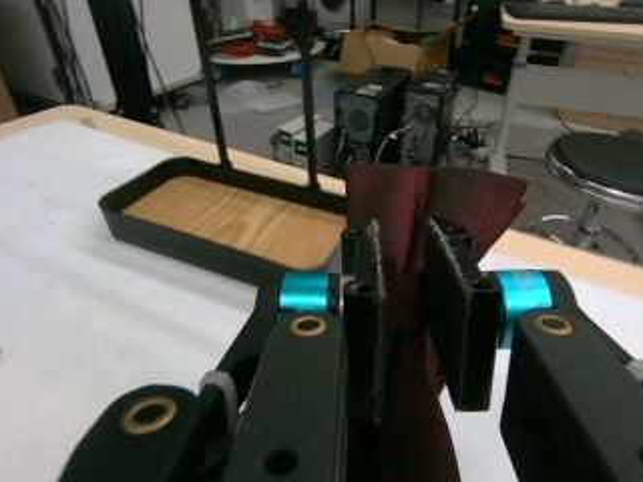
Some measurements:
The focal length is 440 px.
Locate a dark red cloth and estimate the distance from the camera (cm). Answer: (404,211), 13.2 centimeters
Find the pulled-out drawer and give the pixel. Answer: Pulled-out drawer not found.
Ranking the surface at (418,67) and the surface at (633,444) by distance from the camera, which comes out farther? Answer: The surface at (418,67).
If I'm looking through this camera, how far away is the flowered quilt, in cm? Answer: No flowered quilt in view.
